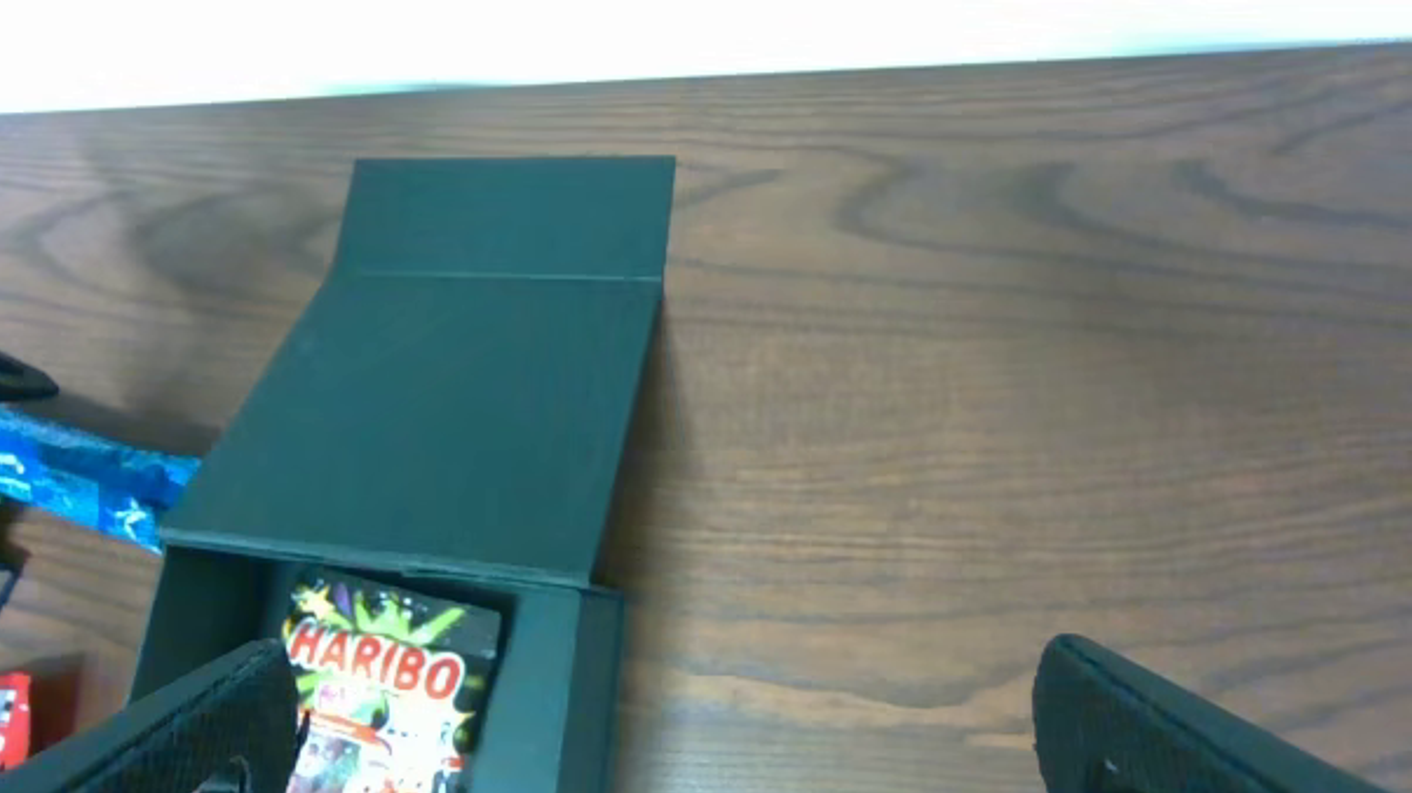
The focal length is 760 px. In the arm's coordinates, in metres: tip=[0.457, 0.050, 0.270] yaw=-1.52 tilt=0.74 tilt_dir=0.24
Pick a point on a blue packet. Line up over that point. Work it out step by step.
Blue packet: at (55, 468)
Spot straight below the gripper: (758, 661)
Gap right in the picture ≈ -0.356 m
Gap up in the picture ≈ 0.093 m
Picture right, in the arm's axes = (cos(yaw), sin(yaw)) = (cos(-1.52), sin(-1.52)) = (0.051, -0.999)
Picture up, in the arm's axes = (-sin(yaw), cos(yaw)) = (0.999, 0.051)
Move = gap right × picture right + gap up × picture up = -0.356 × (0.051, -0.999) + 0.093 × (0.999, 0.051) = (0.075, 0.360) m
New position = tip + move = (0.457, 0.050) + (0.075, 0.360) = (0.532, 0.410) m
Length of the move = √(0.075² + 0.360²) = 0.368 m
Lined up before moving (within 0.02 m)? 0.368 ≥ 0.02, so no
